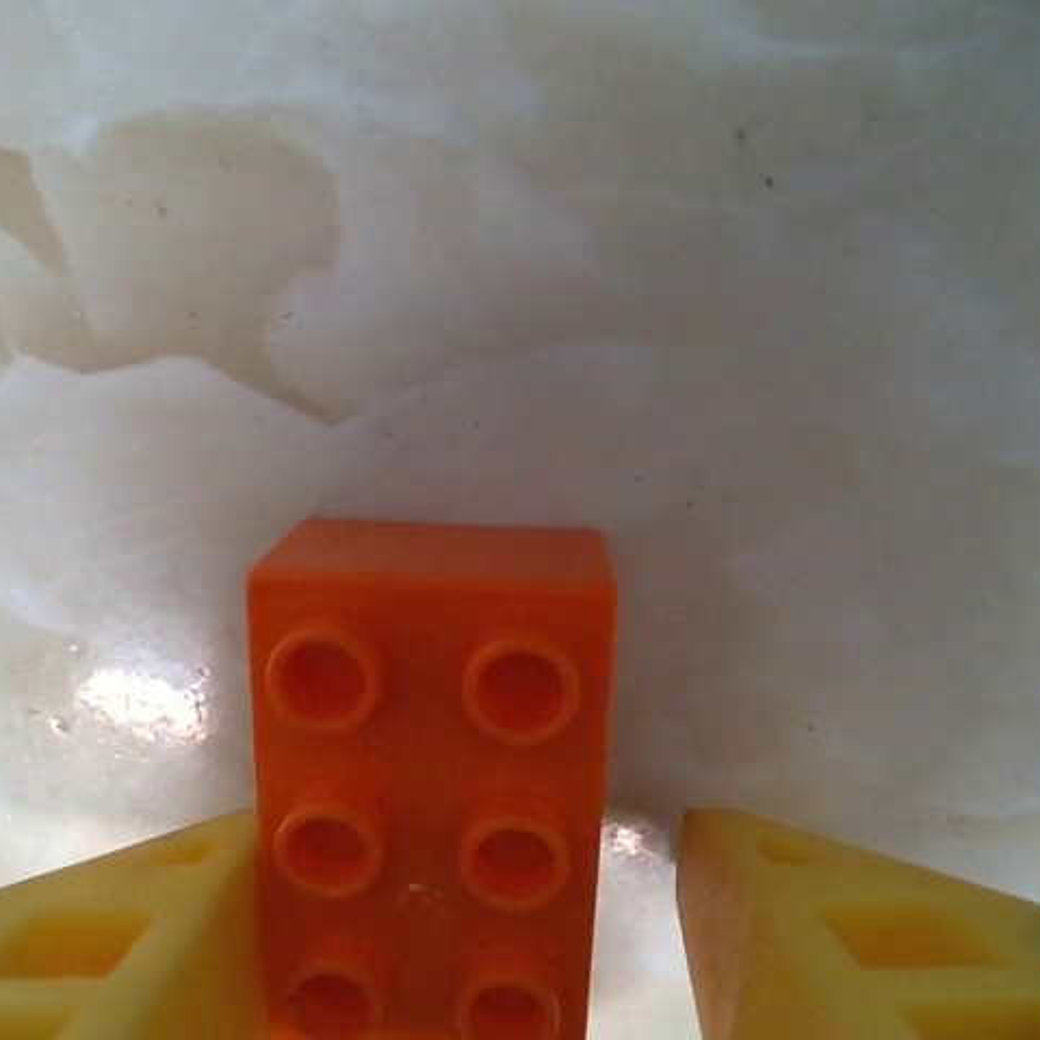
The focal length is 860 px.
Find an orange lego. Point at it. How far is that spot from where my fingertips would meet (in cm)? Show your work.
Where the fingertips would meet: at (485, 851), depth ≈ 9.3 cm
Orange lego: at (432, 661), depth ≈ 7.4 cm
Ahead = object depth − fingertip depth = 7.4 − 9.3 = -1.9 cm
Right of the fingertips ≈ -0.5 cm
Down from the fingertips ≈ -2.4 cm
Total distance = √(ahead² + right² + down²) = √((-1.9)² + (-0.5)² + (-2.4)²) = 3.1 cm
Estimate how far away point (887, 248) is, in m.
0.08
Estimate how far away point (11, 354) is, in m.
0.09
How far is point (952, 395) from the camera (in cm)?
8.3
